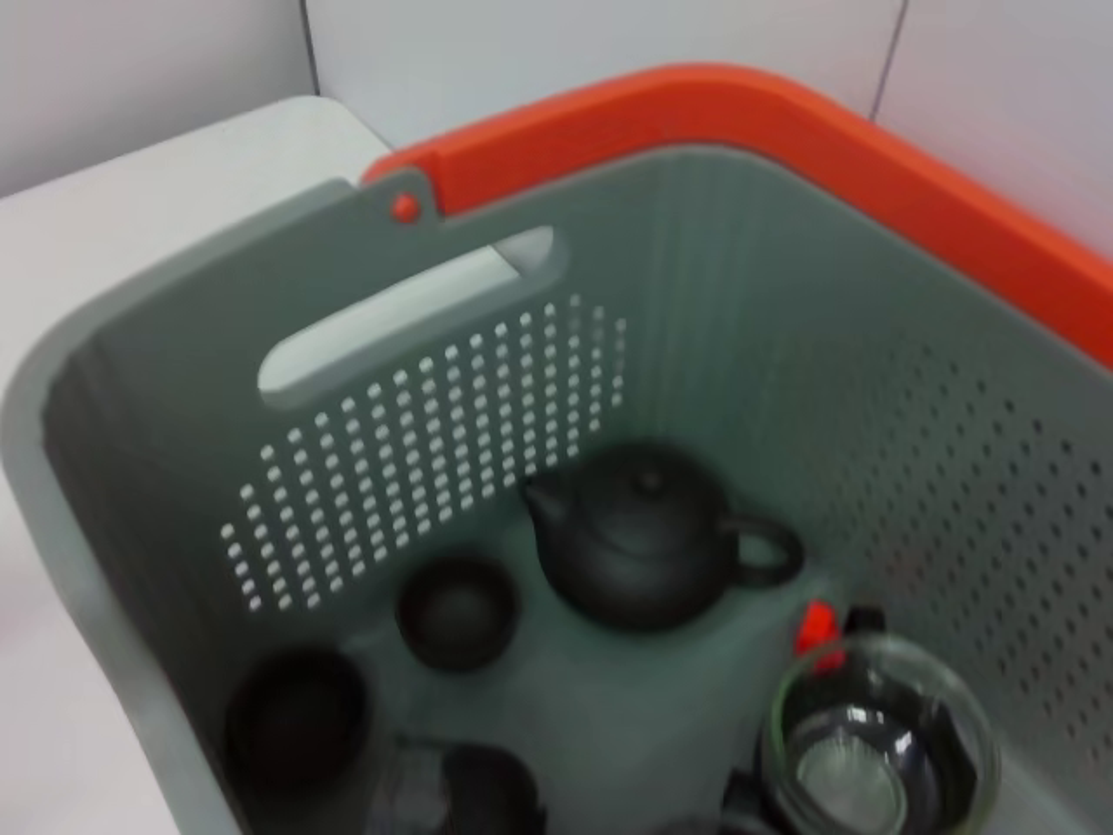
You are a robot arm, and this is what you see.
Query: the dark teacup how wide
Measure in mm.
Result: 44
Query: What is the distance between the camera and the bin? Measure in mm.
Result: 367
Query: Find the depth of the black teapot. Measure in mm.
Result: 381
